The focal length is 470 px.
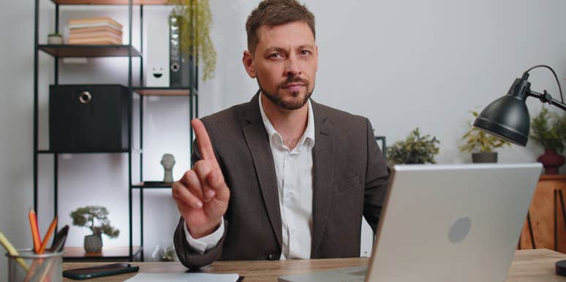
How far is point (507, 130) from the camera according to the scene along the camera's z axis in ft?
3.72

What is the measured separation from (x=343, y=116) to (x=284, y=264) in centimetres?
72

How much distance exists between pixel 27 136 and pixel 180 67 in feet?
3.30

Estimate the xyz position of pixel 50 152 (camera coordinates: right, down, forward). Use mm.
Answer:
(-1314, 64, 2686)

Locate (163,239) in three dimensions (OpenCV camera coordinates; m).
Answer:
(-0.76, 0.62, 3.01)

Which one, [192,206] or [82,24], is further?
[82,24]

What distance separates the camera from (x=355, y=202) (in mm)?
1565

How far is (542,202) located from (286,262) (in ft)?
7.87

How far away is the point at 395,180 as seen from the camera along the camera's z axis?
719mm

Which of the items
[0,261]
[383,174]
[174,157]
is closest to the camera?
[383,174]

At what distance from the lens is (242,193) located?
1477mm

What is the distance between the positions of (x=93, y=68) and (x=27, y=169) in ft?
2.41

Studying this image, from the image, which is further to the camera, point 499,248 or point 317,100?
point 317,100

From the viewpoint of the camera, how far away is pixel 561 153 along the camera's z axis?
319 centimetres

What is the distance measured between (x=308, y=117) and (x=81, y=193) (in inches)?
77.1

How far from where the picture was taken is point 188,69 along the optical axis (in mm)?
2811

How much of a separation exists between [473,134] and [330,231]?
6.45 feet

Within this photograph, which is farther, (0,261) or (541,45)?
(541,45)

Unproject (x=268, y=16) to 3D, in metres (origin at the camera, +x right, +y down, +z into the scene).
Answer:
(-0.05, -0.42, 1.59)

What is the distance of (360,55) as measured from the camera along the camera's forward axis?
3.12 metres

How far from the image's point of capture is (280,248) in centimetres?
143

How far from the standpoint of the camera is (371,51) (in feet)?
10.3

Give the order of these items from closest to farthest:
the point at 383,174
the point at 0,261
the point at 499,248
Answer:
1. the point at 499,248
2. the point at 383,174
3. the point at 0,261
